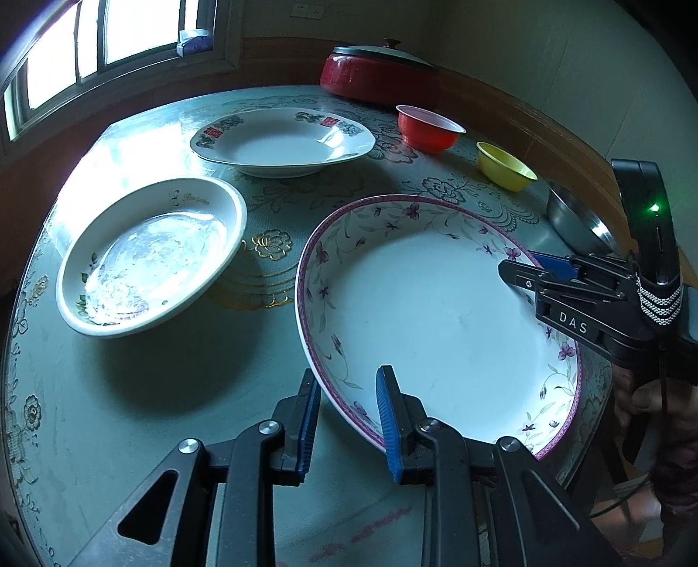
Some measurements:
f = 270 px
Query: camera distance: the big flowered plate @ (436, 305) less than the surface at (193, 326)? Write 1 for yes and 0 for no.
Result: 0
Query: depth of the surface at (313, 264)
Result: Roughly 151 millimetres.
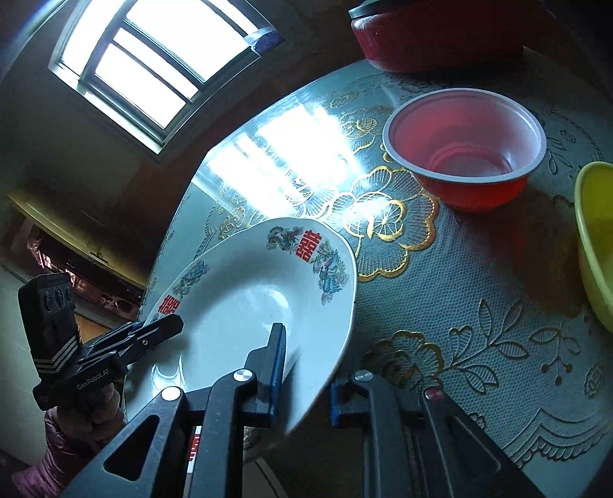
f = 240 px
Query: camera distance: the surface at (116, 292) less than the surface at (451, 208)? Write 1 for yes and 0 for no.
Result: 0
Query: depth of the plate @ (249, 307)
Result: Roughly 174 millimetres.
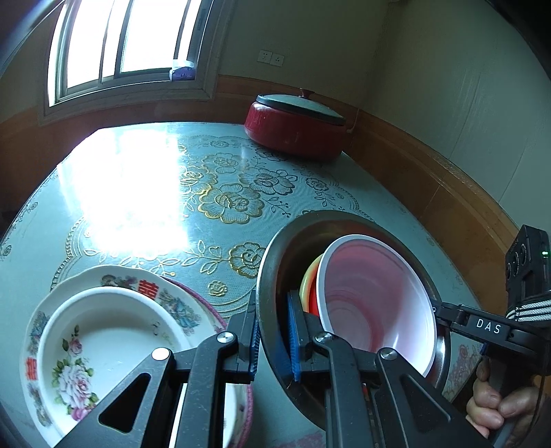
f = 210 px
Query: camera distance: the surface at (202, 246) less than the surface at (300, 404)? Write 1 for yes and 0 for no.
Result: 0
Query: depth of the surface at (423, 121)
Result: Roughly 912 millimetres.
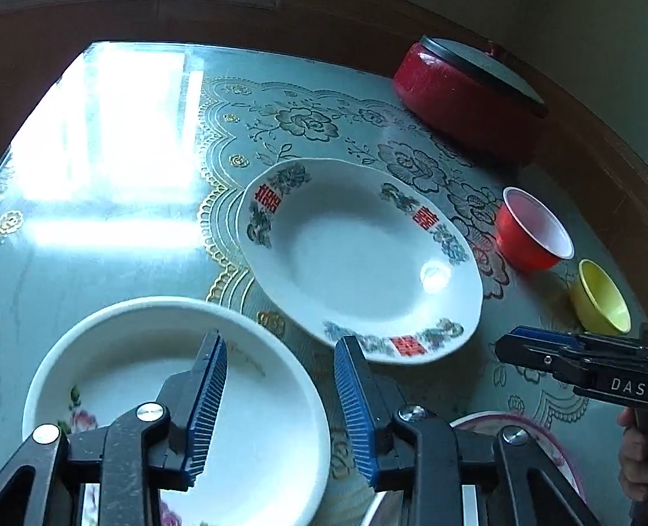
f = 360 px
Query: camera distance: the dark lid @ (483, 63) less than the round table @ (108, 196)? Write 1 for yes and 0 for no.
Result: 0
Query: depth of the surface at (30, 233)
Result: Roughly 204 millimetres.
